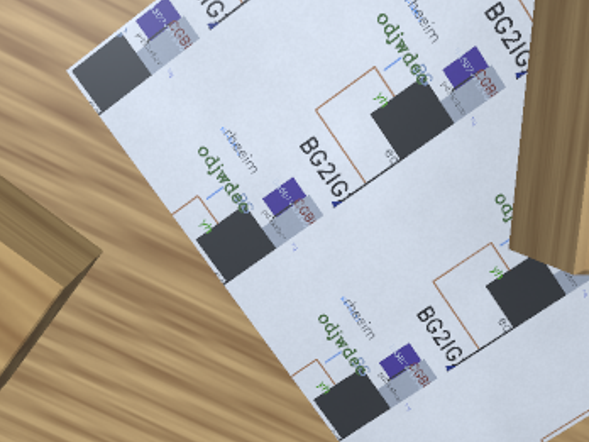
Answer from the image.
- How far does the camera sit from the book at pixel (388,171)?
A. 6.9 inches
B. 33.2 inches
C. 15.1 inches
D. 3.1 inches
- A.
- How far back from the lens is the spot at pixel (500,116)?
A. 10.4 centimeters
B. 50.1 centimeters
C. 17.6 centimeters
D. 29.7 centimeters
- C.
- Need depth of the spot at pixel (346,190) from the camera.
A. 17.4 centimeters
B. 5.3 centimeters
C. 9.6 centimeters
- A.
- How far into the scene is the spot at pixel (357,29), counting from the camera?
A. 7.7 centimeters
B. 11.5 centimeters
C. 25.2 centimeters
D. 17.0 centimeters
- D.
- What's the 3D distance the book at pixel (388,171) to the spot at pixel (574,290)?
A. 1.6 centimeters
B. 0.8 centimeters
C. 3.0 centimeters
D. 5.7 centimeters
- D.
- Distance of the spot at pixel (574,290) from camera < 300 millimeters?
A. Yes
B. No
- A.
